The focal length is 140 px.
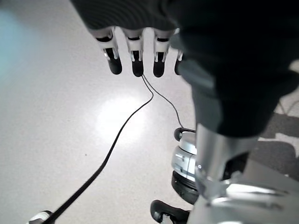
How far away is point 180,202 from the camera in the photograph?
1.703 ft

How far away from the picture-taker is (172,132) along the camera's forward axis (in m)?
0.562

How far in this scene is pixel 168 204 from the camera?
20.69 inches

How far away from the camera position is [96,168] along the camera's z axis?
0.603 m

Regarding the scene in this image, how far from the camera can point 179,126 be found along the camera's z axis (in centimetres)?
56.0

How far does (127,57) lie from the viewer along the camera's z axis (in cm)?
64.0

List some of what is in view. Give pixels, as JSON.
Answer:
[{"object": "pale floor", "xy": [56, 121]}]

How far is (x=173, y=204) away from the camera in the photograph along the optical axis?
1.715ft
